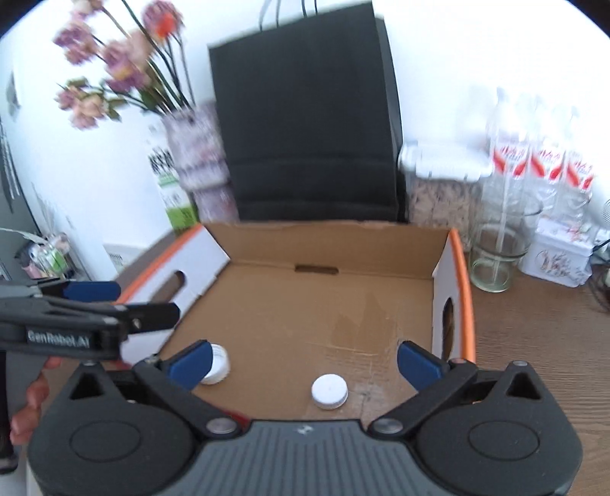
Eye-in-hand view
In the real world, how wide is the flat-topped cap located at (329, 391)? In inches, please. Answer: 1.2 inches
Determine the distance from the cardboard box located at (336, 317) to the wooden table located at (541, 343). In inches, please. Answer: 8.9 inches
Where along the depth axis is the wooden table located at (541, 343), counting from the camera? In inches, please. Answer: 8.2 inches
